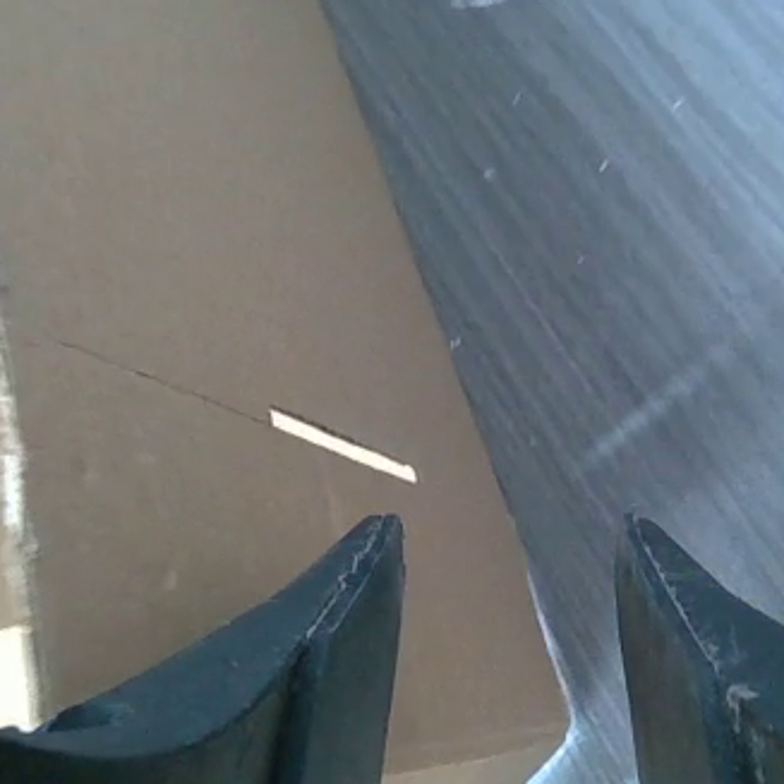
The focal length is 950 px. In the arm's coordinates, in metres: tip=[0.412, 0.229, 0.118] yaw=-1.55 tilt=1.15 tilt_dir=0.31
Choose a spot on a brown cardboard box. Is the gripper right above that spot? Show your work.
Brown cardboard box: at (51, 41)
Where the gripper would land: (735, 555)
Offset right in the image ≈ -0.063 m
Offset up in the image ≈ 0.084 m
Image right, in the arm's axes = (cos(yaw), sin(yaw)) = (cos(-1.55), sin(-1.55)) = (0.021, -1.000)
Image up, in the arm's axes = (-sin(yaw), cos(yaw)) = (1.000, 0.021)
Move = offset right * image right + offset up * image up = -0.063 * (0.021, -1.000) + 0.084 * (1.000, 0.021) = (0.083, 0.065) m
Goal = tip + move = (0.412, 0.229) + (0.083, 0.065) = (0.495, 0.294) m
Length of the move = sqrt(0.083^2 + 0.065^2) = 0.105 m
Lined up (within 0.02 m)? 0.105 >= 0.02, so no
